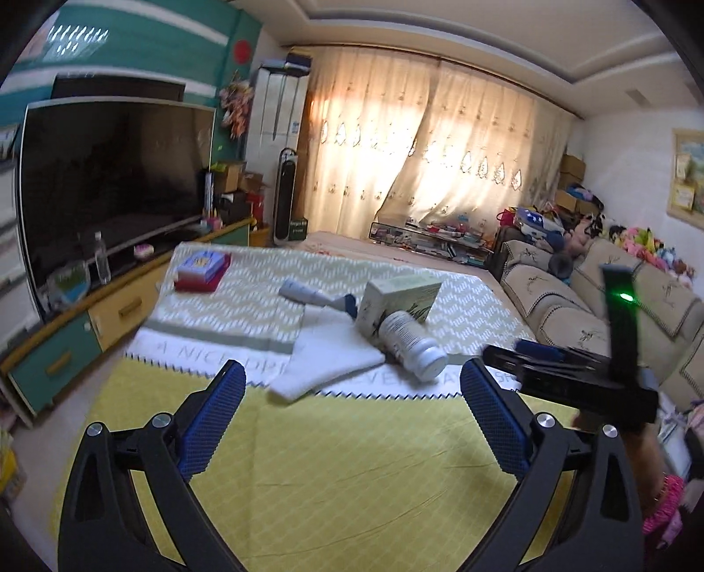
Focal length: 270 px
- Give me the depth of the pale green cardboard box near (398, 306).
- 0.330 m
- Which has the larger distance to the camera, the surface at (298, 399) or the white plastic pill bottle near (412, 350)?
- the white plastic pill bottle near (412, 350)
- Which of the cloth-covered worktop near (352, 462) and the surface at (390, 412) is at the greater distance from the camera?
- the surface at (390, 412)
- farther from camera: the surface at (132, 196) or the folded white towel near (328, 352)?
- the surface at (132, 196)
